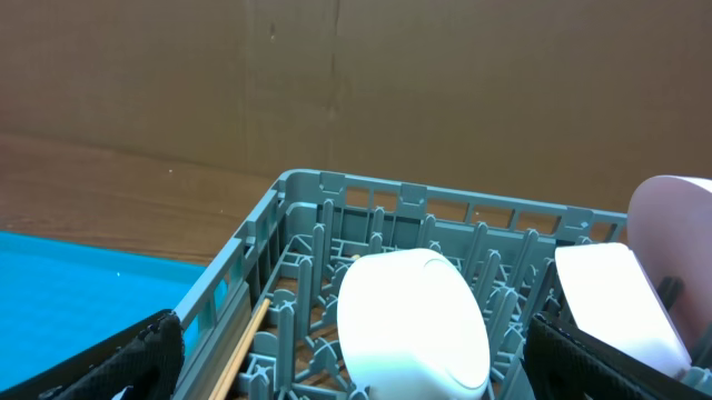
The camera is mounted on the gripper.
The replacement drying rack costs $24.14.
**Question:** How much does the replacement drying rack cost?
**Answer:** $24.14

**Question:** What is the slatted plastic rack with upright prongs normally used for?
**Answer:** It is normally used for holding washed dishes while they drain and dry.

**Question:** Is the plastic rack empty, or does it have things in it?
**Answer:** It has things in it.

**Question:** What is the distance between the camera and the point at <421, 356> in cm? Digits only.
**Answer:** 19

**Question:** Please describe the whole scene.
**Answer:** A grey-blue plastic dish rack holds a rounded white piece of dishware, an angled white piece and a large pink one, with a thin wooden stick near its left side. A bright blue flat surface lies to the left, and a plain brown surface fills the background. Two dark gripper fingers reach in from the bottom of the view.

